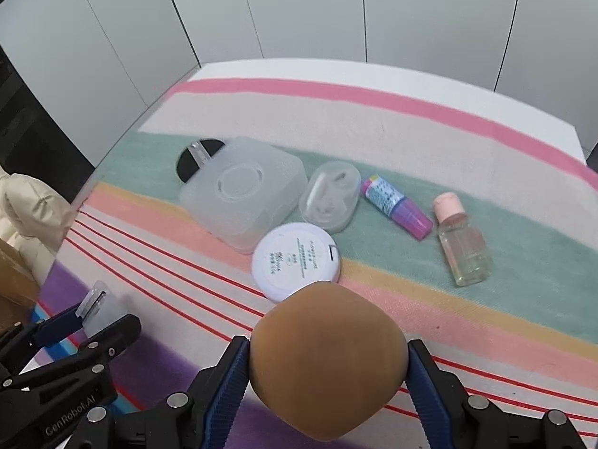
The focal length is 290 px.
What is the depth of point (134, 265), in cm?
21.6
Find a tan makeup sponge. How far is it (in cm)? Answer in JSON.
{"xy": [328, 363], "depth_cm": 10.2}
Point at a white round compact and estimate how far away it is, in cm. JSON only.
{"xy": [295, 261], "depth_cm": 18.2}
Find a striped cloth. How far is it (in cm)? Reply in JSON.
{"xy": [490, 310], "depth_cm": 17.0}
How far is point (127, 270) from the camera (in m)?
0.215
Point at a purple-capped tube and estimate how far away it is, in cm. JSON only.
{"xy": [397, 204], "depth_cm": 19.0}
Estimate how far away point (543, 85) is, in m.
0.601
